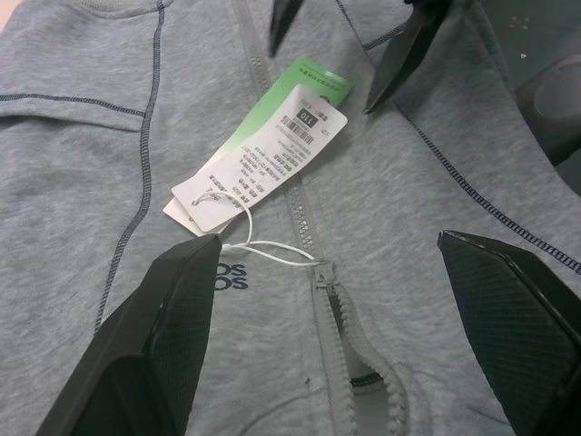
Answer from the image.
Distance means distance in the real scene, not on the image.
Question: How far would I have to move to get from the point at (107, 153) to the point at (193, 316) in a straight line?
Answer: 17.5 centimeters

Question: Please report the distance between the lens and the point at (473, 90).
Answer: 20.4 centimeters

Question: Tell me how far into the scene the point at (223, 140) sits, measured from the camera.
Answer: 21.3 centimeters

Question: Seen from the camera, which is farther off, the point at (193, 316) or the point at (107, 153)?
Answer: The point at (107, 153)

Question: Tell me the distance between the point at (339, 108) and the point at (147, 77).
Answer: 13.7 centimeters

